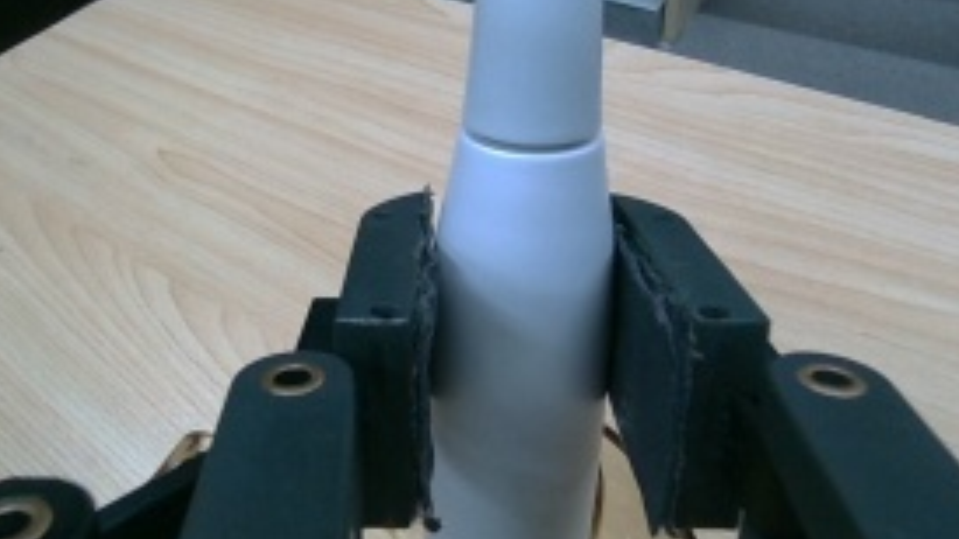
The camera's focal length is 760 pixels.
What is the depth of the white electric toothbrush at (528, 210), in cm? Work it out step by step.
Physical size ~ 1.9 cm
Endpoints: (446, 207), (607, 213)
Size in pixels = sqrt((607 - 446)**2 + (213 - 207)**2) = 161 px
Depth = focal length * physical size / size in pixels = 760 * 1.9 / 161 = 9.0 cm
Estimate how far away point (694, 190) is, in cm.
30.9
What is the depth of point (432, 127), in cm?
35.5
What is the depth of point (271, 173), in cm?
34.0
